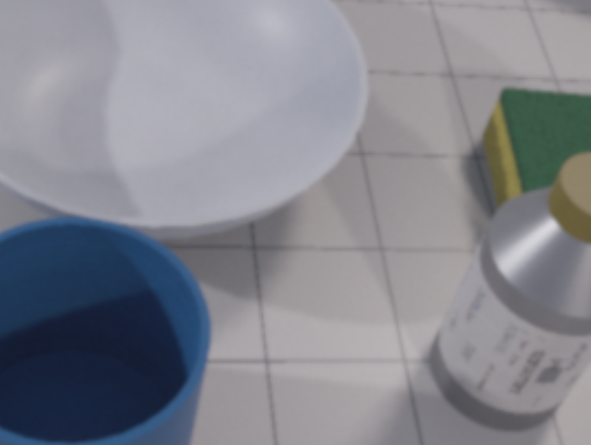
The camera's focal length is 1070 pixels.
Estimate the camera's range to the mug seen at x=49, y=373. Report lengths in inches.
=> 16.0
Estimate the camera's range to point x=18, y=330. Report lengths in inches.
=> 15.3
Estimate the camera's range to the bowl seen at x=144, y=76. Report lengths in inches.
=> 20.3
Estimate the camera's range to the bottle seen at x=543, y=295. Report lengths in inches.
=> 14.5
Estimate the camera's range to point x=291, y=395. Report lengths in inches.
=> 16.6
